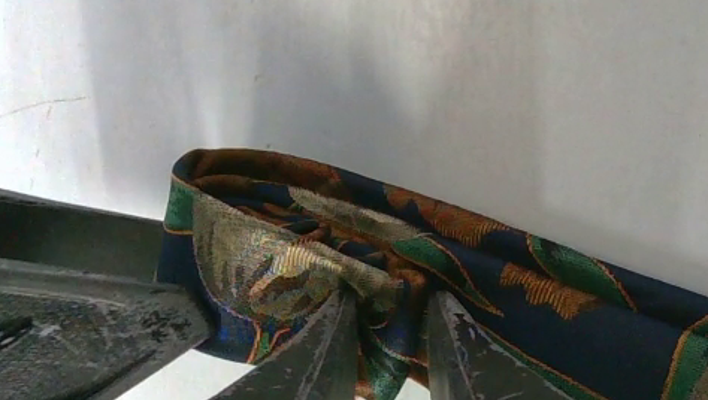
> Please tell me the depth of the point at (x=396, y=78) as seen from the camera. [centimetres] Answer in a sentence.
The range from the camera to the point at (x=396, y=78) is 15.8 cm.
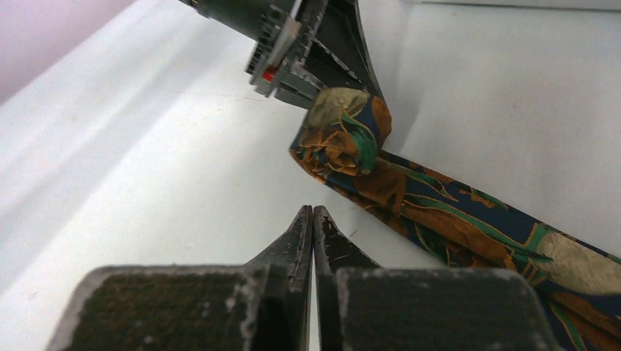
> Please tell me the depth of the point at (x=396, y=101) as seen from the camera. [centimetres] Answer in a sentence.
The range from the camera to the point at (x=396, y=101) is 24.5 cm.
